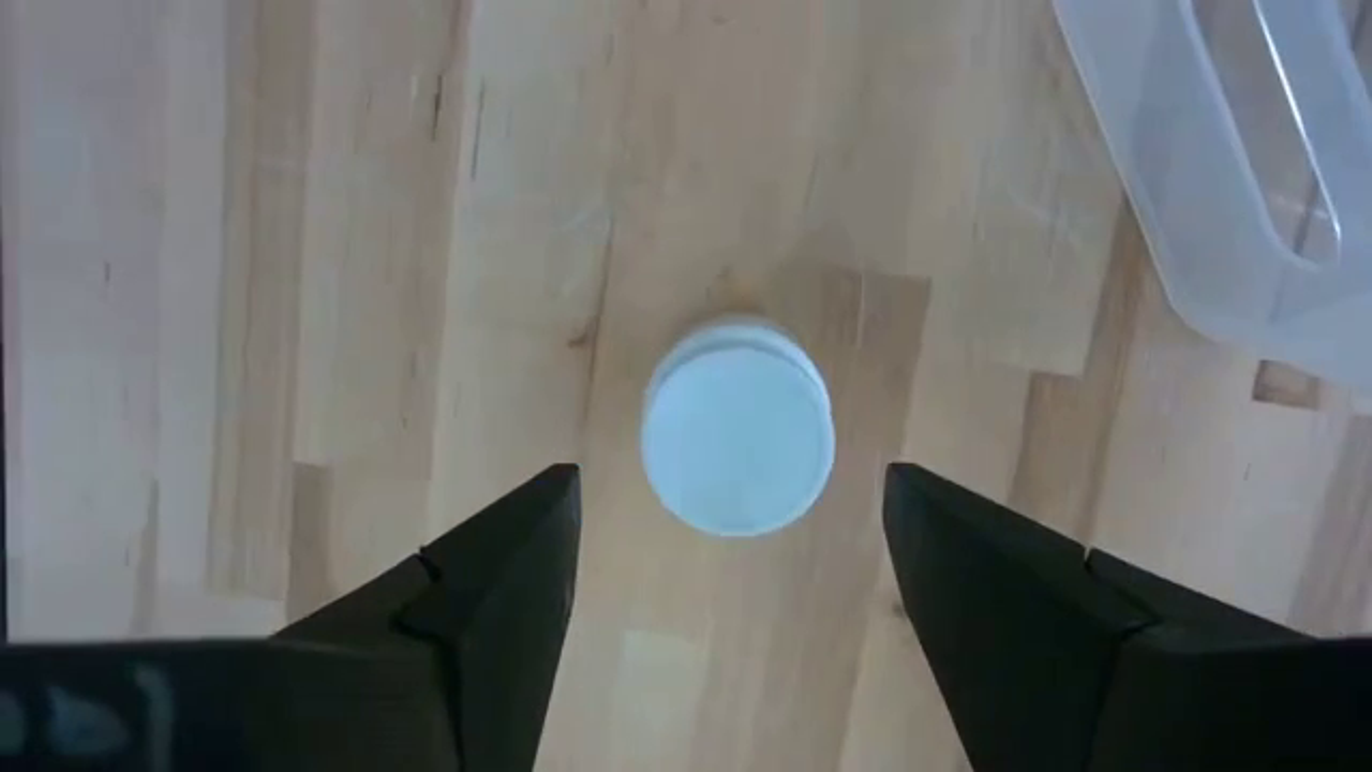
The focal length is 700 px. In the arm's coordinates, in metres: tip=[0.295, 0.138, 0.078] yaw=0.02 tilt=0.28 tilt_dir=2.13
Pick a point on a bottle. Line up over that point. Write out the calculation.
Bottle: at (740, 425)
Going straight down, the gripper lands at: (756, 472)
Gap right in the picture ~ -0.003 m
Gap up in the picture ~ 0.008 m
Picture right, in the arm's axes = (cos(yaw), sin(yaw)) = (cos(0.02), sin(0.02)) = (1.000, 0.020)
Picture up, in the arm's axes = (-sin(yaw), cos(yaw)) = (-0.020, 1.000)
Move = gap right * picture right + gap up * picture up = -0.003 * (1.000, 0.020) + 0.008 * (-0.020, 1.000) = (-0.003, 0.008) m
New position = tip + move = (0.295, 0.138) + (-0.003, 0.008) = (0.292, 0.146) m
Distance to move = sqrt((-0.003)**2 + 0.008**2) = 0.009 m
Already lined up (within 0.02 m)? 0.009 < 0.02, so yes
